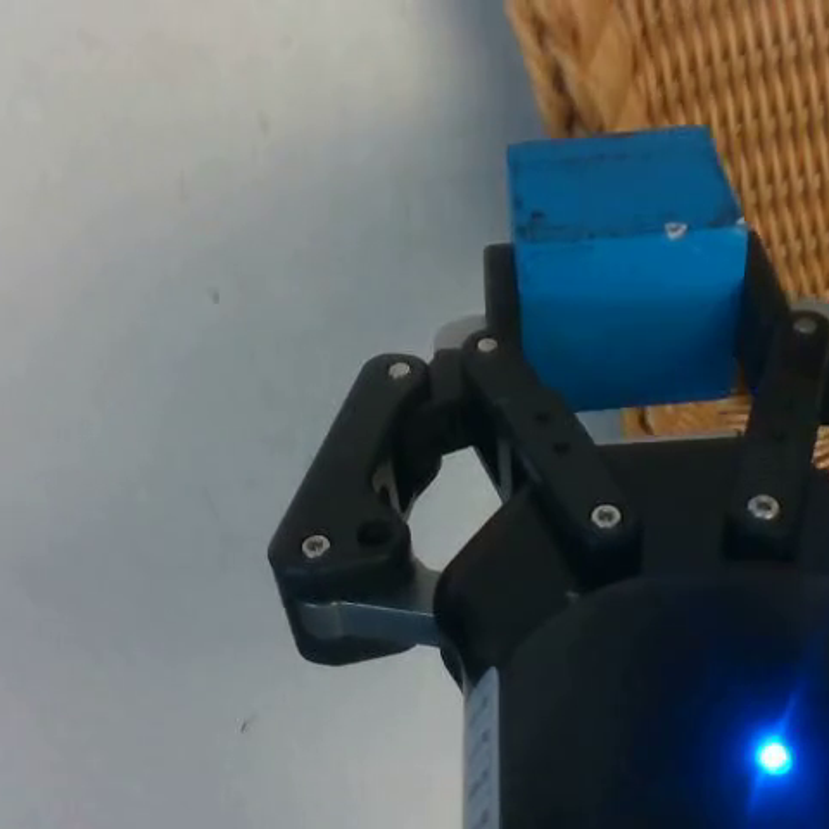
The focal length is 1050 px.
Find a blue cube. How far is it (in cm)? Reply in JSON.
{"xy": [626, 259], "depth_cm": 19.1}
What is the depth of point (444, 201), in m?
0.374
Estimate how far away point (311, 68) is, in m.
0.341
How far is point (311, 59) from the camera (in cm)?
33.9
